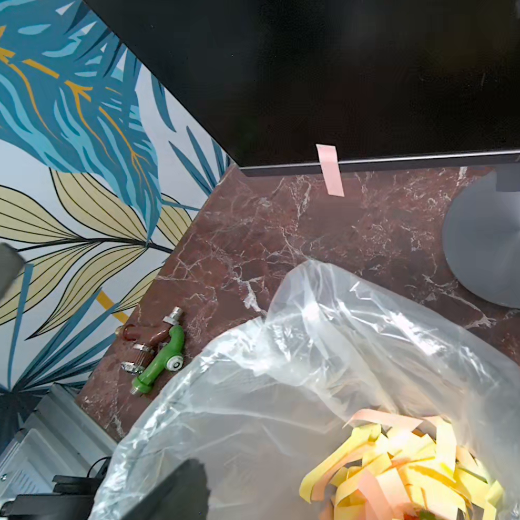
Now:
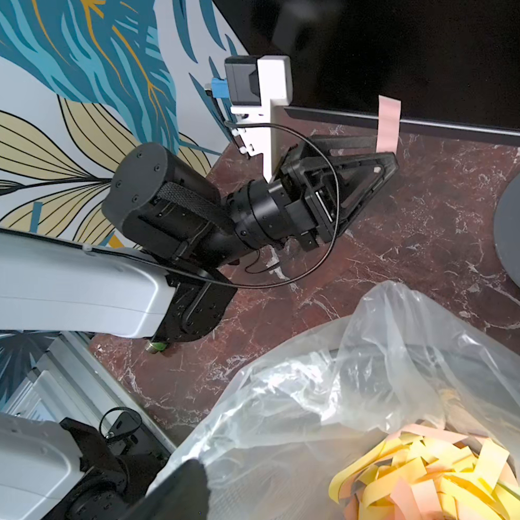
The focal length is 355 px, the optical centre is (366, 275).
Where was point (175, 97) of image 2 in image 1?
[156, 162]
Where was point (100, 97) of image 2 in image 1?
[88, 167]
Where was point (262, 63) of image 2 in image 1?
moved
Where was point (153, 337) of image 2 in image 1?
moved
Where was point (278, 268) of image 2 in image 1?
[254, 302]
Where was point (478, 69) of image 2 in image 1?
[384, 102]
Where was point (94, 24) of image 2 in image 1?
[82, 107]
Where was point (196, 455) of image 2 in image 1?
[155, 418]
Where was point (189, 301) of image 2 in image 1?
moved
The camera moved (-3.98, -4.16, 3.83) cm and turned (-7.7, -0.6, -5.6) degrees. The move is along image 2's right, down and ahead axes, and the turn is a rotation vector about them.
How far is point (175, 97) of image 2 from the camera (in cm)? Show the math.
Same point in image 1: (156, 162)
Lens distortion: small, but non-square pixels can throw off triangulation
Depth by eye ≈ 59.3 cm
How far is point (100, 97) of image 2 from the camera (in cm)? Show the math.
Same point in image 1: (88, 167)
Lens distortion: small, but non-square pixels can throw off triangulation
Depth by eye ≈ 50.8 cm
